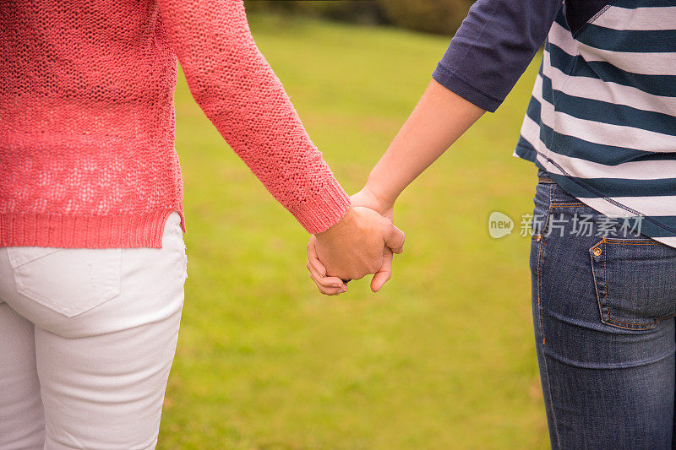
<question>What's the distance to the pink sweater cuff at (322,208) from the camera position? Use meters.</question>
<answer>Approx. 1.327 m.</answer>
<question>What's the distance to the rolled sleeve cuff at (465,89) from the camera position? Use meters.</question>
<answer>Approx. 1.365 m.</answer>
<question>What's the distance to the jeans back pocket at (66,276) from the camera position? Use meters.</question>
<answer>Approx. 1.203 m.</answer>
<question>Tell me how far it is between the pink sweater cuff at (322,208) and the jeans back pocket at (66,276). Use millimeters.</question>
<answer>Approx. 350 mm.</answer>
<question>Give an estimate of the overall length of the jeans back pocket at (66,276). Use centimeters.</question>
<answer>Approx. 13.4 cm.</answer>
